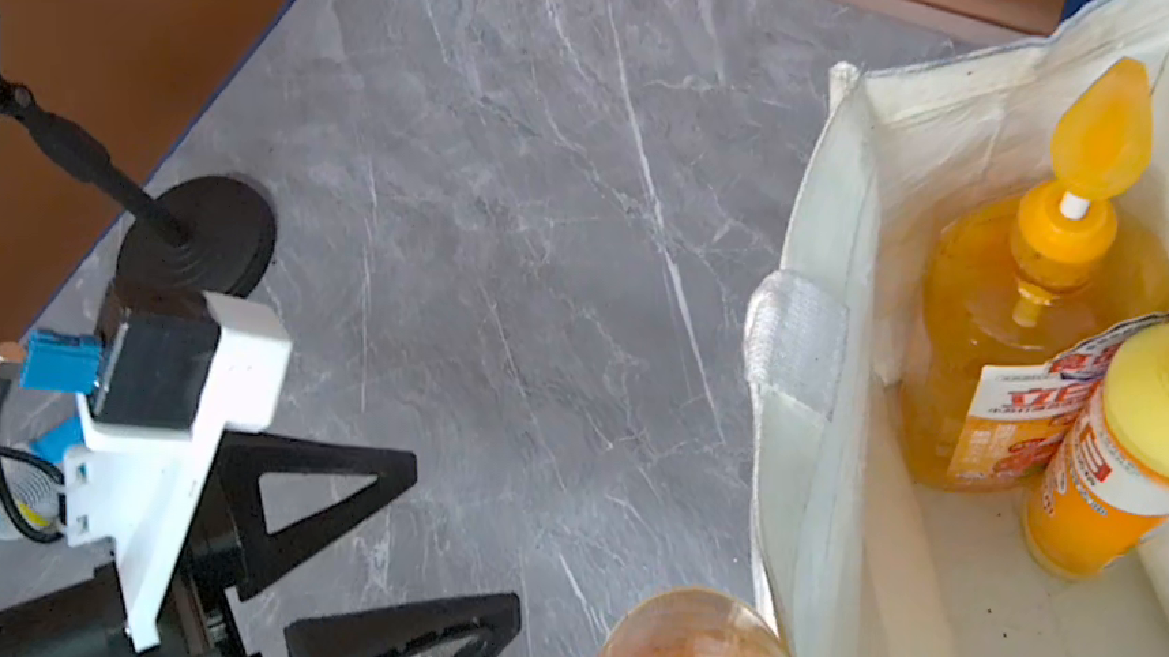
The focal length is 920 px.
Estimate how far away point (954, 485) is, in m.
0.507
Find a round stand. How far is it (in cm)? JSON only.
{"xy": [220, 259], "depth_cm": 65.4}
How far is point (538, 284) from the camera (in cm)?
62.6
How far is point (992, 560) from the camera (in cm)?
50.0
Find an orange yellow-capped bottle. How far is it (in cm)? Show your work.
Location: (1037, 271)
Opposite edges: (964, 214), (1115, 348)
Size in the image = sqrt((1115 - 964)^2 + (348 - 214)^2) = 202 px
Real size ≈ 7.6 cm
Distance from the camera = focal length * real size / size in the image = 920 * 7.6 / 202 = 34.6 cm
